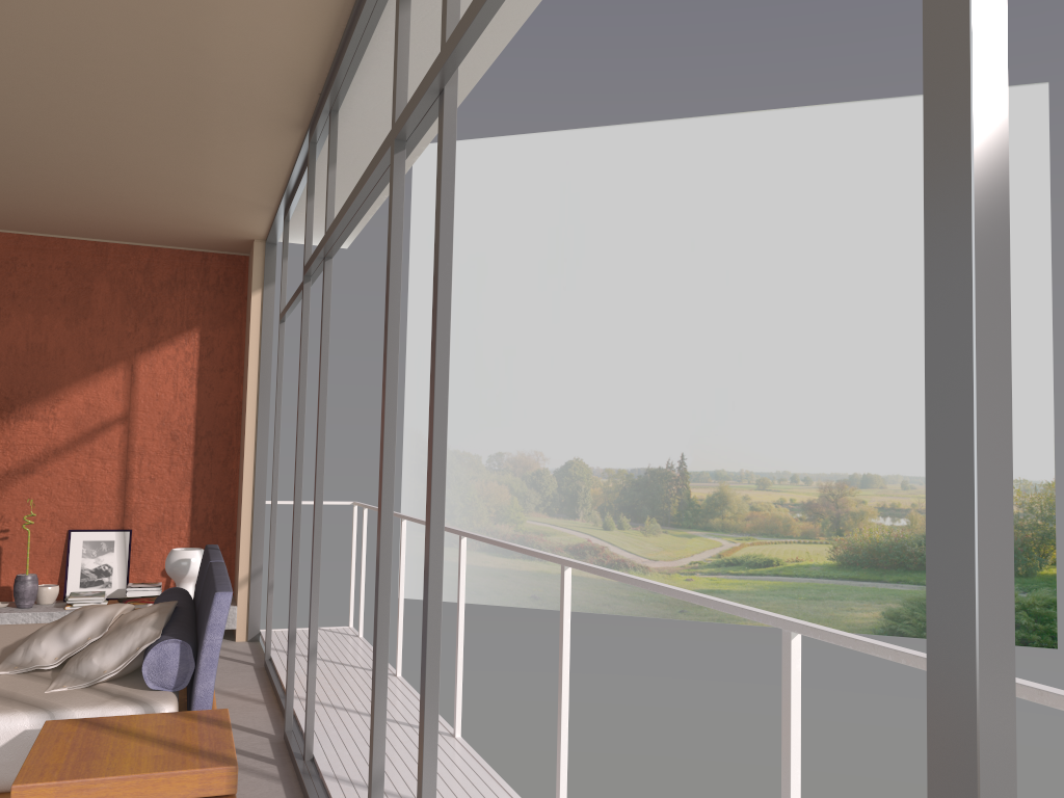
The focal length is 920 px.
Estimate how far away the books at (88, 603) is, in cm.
698.9
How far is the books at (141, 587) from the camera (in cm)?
710.8
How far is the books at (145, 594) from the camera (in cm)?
709.8
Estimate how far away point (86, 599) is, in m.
6.965
